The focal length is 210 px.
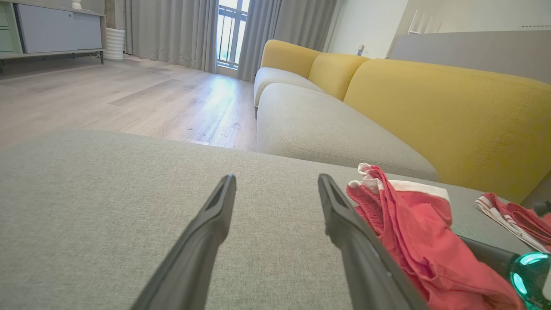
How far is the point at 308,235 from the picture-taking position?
0.729 feet

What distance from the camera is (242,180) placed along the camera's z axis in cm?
28.8

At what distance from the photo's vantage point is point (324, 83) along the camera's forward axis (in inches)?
77.74

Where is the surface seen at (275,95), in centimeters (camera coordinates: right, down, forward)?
(-0.1, -35.5, 109.1)

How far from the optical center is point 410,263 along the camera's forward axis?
6.72 inches

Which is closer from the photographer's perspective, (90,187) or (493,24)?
(90,187)

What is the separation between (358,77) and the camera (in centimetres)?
144.4

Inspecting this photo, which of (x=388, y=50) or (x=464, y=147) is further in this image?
(x=388, y=50)

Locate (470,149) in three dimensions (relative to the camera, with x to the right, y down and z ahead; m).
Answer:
(0.618, -0.047, 0.646)

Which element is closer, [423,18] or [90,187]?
[90,187]

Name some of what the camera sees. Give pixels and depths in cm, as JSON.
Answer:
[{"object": "garment", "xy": [413, 224], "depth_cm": 20.2}]

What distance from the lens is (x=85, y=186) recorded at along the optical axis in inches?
8.57

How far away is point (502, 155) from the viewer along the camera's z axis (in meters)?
0.592

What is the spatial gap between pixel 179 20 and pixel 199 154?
11.728 feet

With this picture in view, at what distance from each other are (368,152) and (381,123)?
56.7 centimetres

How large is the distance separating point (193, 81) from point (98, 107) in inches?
53.11

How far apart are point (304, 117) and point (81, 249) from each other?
68.3 cm

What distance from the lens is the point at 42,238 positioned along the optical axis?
0.157 metres
